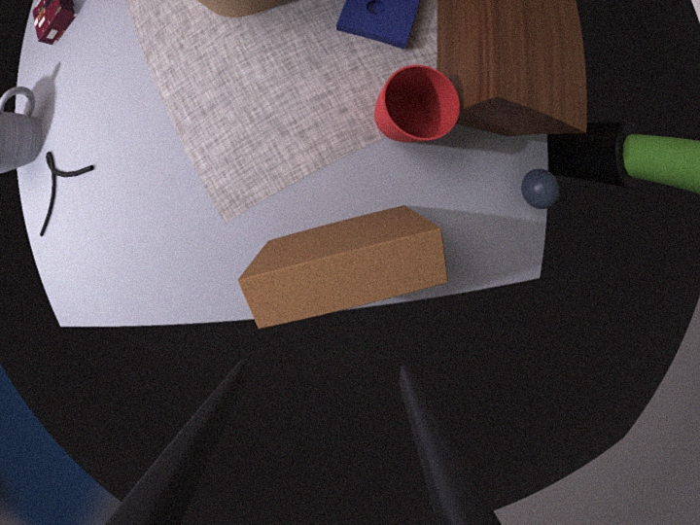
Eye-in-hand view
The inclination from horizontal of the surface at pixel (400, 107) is 0°.
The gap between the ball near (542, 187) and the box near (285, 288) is 11.8 centimeters.
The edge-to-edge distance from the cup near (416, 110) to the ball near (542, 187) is 10.4 centimeters.
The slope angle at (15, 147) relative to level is 86°.
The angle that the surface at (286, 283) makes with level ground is 0°.
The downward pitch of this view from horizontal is 70°.
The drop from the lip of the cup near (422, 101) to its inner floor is 5.9 centimeters.
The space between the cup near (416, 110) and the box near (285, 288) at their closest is 5.2 centimeters.
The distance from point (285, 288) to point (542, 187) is 23.0 centimeters.
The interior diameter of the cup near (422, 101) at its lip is 5.0 centimeters.
